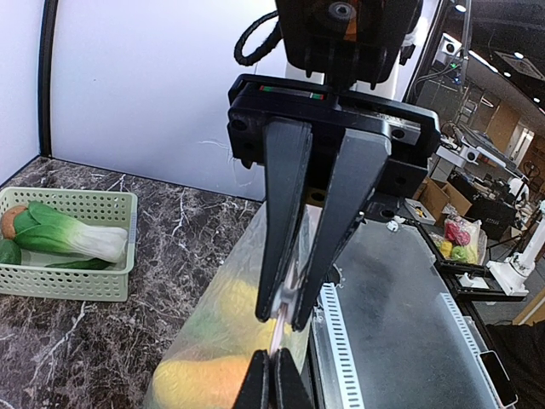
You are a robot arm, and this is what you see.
Prompt: What depth would a depth sensor at the camera report for pixel (481, 357)? No need to be exact.
Response: ~483 millimeters

Prompt: dist pixel (266, 352) to pixel (432, 317)? No need to be exact.
Response: ~661 millimeters

Prompt: Which has the larger distance to the camera, pixel (266, 352) or pixel (485, 237)?
Response: pixel (485, 237)

